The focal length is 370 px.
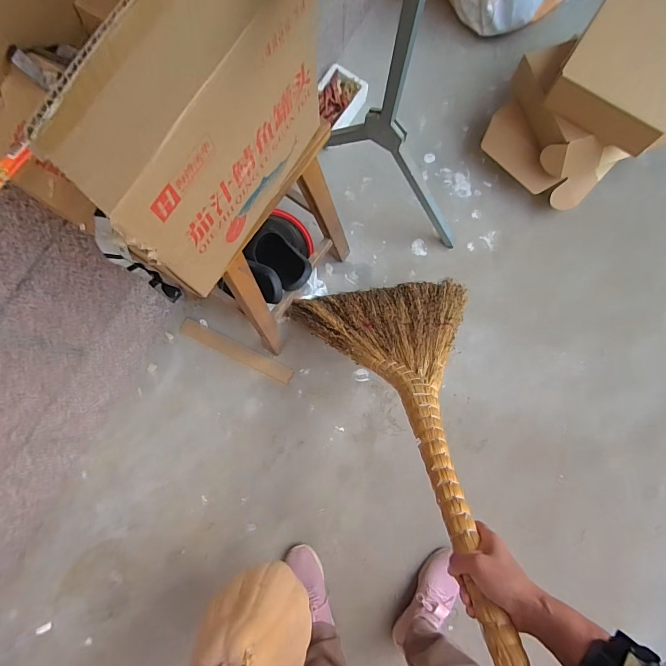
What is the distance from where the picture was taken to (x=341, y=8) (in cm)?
95.7

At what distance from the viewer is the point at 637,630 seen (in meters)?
0.77

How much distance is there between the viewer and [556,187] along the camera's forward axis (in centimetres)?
93.8

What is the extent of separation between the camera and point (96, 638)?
81.3 cm

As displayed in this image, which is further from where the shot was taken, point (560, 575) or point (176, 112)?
point (560, 575)

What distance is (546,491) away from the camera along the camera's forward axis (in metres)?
0.86

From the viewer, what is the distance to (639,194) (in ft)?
3.37

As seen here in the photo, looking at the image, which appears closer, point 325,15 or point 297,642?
point 297,642

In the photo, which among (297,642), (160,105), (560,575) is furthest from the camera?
(560,575)

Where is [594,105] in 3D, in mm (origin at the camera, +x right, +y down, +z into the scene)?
(580, -499, 816)

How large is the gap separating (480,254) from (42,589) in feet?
4.27

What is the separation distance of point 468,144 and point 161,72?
3.292ft

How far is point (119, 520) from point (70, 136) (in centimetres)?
91.8

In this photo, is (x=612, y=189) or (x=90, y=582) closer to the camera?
(x=90, y=582)

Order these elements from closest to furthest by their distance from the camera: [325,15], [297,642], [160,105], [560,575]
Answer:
[160,105]
[297,642]
[560,575]
[325,15]

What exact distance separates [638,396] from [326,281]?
857 millimetres

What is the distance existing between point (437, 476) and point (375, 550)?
47.4 centimetres

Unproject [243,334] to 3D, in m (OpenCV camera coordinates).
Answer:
(-0.219, 0.007, 0.939)

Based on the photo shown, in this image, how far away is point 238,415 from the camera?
0.91 meters

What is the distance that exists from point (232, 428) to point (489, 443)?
0.64m

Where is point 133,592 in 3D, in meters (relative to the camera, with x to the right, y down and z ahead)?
(-0.450, 0.594, 0.837)

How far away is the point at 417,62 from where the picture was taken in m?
1.08

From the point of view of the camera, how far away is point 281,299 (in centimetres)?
76.5
